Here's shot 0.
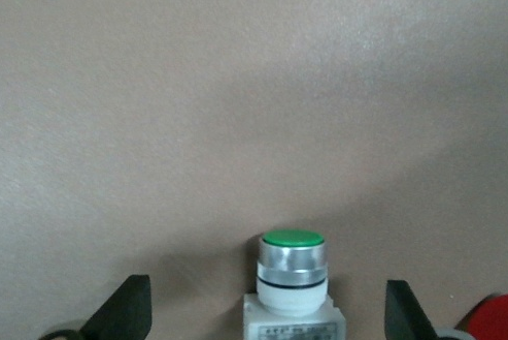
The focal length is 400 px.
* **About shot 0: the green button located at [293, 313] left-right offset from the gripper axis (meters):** right by 0.010
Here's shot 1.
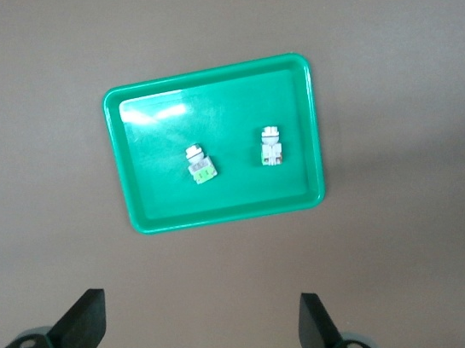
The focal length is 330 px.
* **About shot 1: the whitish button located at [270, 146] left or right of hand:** right
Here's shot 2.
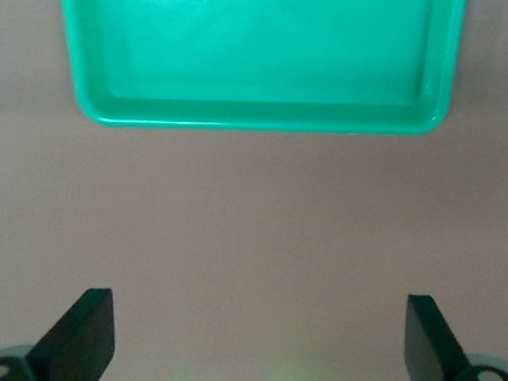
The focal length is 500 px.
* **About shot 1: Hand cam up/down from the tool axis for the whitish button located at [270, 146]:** up
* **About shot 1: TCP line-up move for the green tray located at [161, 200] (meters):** left by 0.101, then up by 0.002
